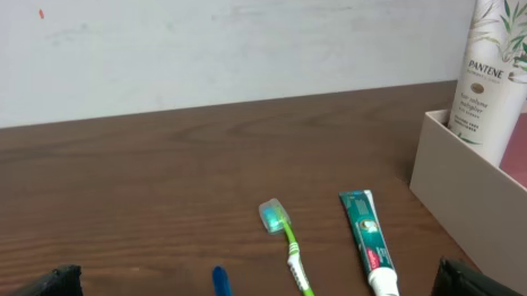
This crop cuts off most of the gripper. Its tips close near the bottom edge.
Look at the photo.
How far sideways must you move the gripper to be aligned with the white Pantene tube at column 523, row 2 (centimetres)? Right: 19.4 cm
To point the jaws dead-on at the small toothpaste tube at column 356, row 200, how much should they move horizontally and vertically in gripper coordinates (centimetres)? Right: 10.6 cm; down: 13.3 cm
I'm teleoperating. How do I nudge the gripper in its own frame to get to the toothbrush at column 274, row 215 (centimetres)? Right: 2.3 cm; down: 14.3 cm; forward: 22.8 cm
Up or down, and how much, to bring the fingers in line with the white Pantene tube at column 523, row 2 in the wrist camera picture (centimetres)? Up: 5.4 cm
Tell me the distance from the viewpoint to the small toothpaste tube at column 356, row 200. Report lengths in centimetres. 36.7 cm
